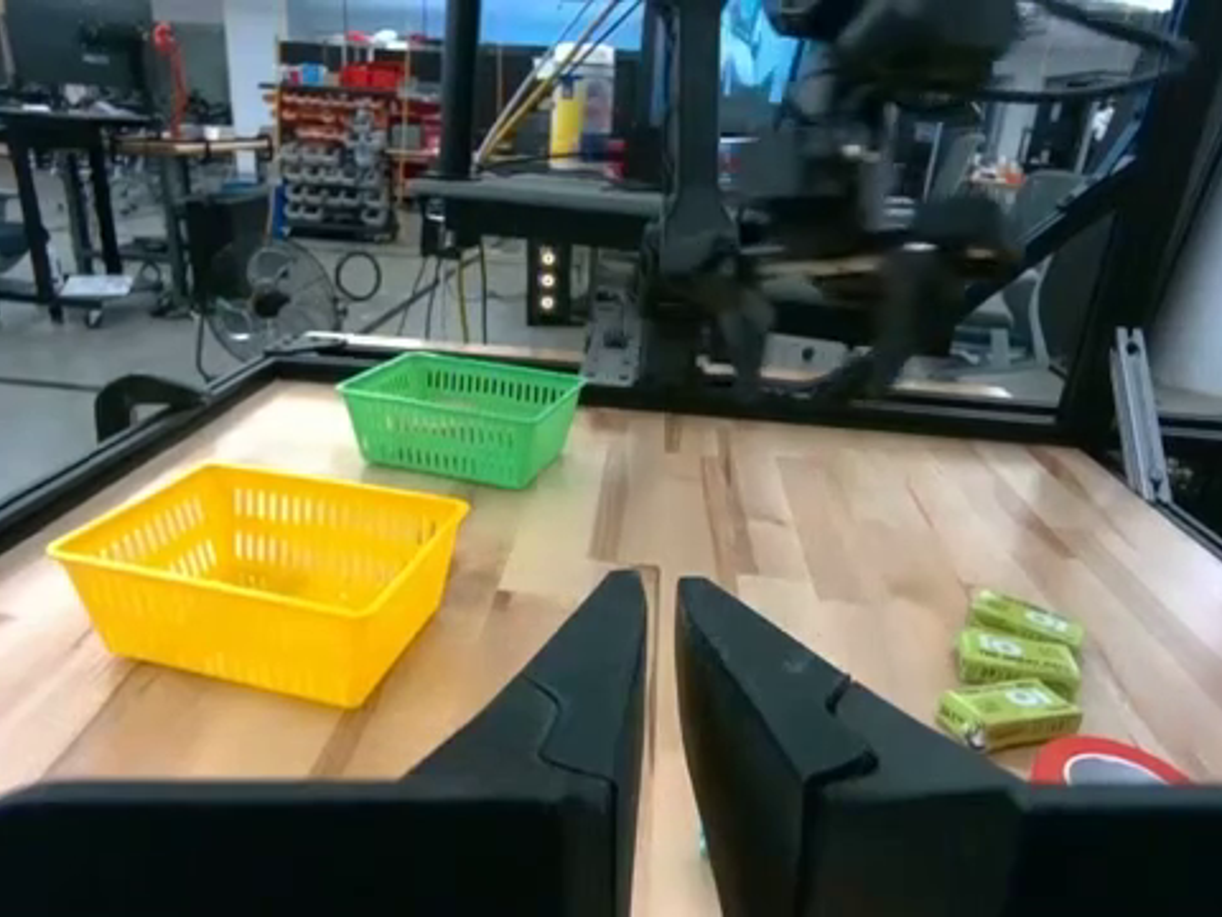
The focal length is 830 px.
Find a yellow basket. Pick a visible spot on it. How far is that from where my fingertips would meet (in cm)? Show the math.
Where the fingertips would meet: at (661, 610), depth ≈ 11.0 cm
Yellow basket: at (240, 620), depth ≈ 34.5 cm
Ahead = object depth - fingertip depth = 34.5 - 11.0 = 23.5 cm
Right of the fingertips ≈ -15.5 cm
Down from the fingertips ≈ 4.6 cm
Straight-line distance = sqrt(ahead^2 + right^2 + down^2) = sqrt(23.5^2 + (-15.5)^2 + 4.6^2) = 28.5 cm
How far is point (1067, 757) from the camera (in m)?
0.33
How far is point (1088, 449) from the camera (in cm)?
73.4
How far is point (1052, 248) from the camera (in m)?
0.68
